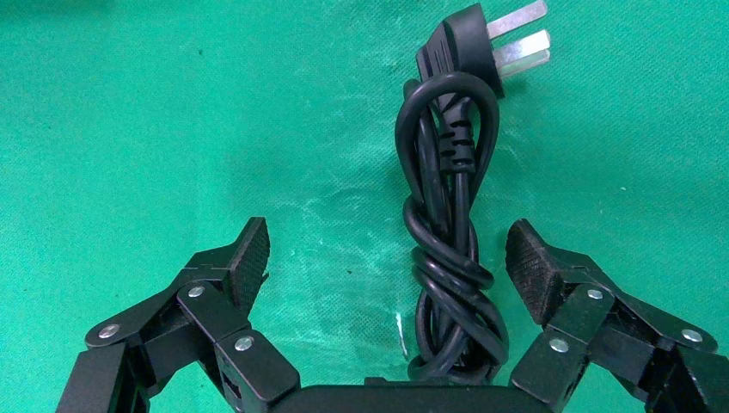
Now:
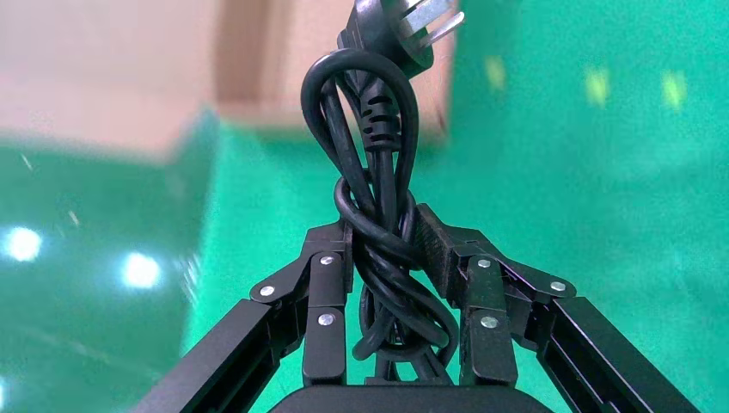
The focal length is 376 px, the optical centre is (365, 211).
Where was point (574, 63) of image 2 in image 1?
out of view
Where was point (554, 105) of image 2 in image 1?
out of view
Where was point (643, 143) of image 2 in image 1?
out of view
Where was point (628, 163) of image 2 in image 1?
out of view
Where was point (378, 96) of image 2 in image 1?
moved
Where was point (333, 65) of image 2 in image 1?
moved
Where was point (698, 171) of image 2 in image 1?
out of view
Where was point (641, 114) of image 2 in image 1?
out of view
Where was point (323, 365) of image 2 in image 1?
on the gripper
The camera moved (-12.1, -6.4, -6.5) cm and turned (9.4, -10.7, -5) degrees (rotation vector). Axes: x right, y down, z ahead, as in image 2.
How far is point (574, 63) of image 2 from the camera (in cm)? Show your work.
Same point in image 1: out of view, so can't triangulate
Depth ≈ 27.1 cm
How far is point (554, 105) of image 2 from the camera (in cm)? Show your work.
Same point in image 1: out of view, so can't triangulate
Depth ≈ 27.4 cm
